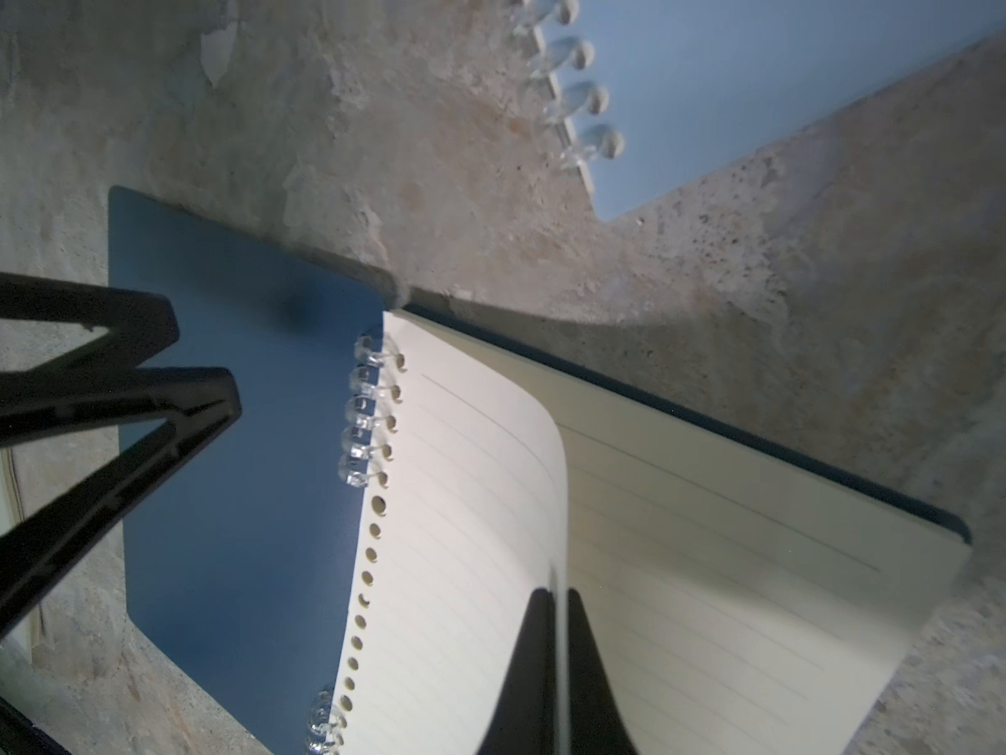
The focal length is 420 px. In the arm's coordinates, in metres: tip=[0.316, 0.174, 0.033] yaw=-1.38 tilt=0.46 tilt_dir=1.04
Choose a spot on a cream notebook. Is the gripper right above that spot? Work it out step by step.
Cream notebook: at (761, 586)
Going straight down, the gripper lands at: (580, 548)
Error right in the image ~ 0.047 m
Error up in the image ~ -0.001 m
Image right, in the arm's axes = (cos(yaw), sin(yaw)) = (cos(-1.38), sin(-1.38)) = (0.190, -0.982)
Image up, in the arm's axes = (-sin(yaw), cos(yaw)) = (0.982, 0.190)
Move = error right * image right + error up * image up = 0.047 * (0.190, -0.982) + (-0.001) * (0.982, 0.190) = (0.008, -0.046) m
Goal = tip + move = (0.316, 0.174) + (0.008, -0.046) = (0.324, 0.128) m
Length of the move = sqrt(0.008**2 + (-0.046)**2) = 0.047 m
Lined up (within 0.02 m)? 0.047 >= 0.02, so no
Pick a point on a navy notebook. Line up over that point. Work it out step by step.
Navy notebook: at (431, 473)
Going straight down, the gripper lands at: (580, 548)
Error right in the image ~ -0.049 m
Error up in the image ~ 0.015 m
Image right, in the arm's axes = (cos(yaw), sin(yaw)) = (cos(-1.38), sin(-1.38)) = (0.190, -0.982)
Image up, in the arm's axes = (-sin(yaw), cos(yaw)) = (0.982, 0.190)
Move = error right * image right + error up * image up = -0.049 * (0.190, -0.982) + 0.015 * (0.982, 0.190) = (0.005, 0.051) m
Goal = tip + move = (0.316, 0.174) + (0.005, 0.051) = (0.321, 0.225) m
Length of the move = sqrt(0.005**2 + 0.051**2) = 0.051 m
Already lined up (within 0.02 m)? 0.051 >= 0.02, so no
